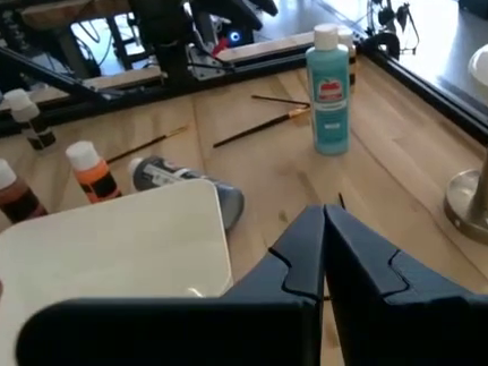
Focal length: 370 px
Compute the depth of the teal bottle at <327, 56> in camera coordinates. I need it in metres. A rough figure will do. 0.41 meters
how far forward along the tool axis is the small orange bottle at <91, 170> relative to the finger tips
I need it in metres. A rough figure will do. 0.26 meters
Left or right: where is the small orange bottle at <91, 170> relative to the jaws? left
